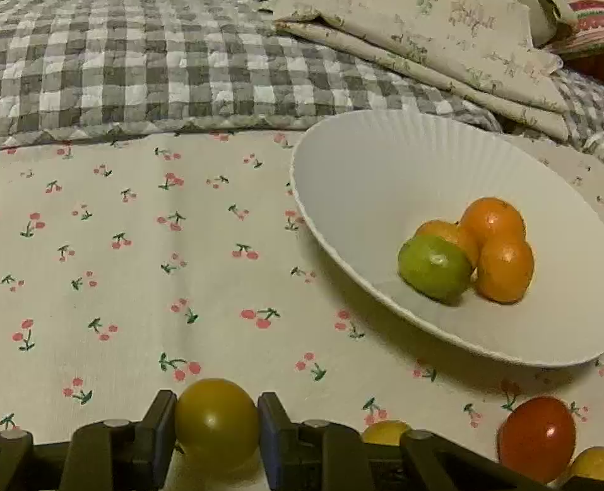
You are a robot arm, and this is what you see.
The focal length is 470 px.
**If I'm looking through this camera, how far away is the surface at (195, 139)? I need it in cm. A rough figure will do.**
31cm

**The surface at (462, 110) and the surface at (185, 420): which of them is farther from the lens?**
the surface at (462, 110)

**does the surface at (166, 265) sit closer to the lens than the surface at (40, 306) does**
no

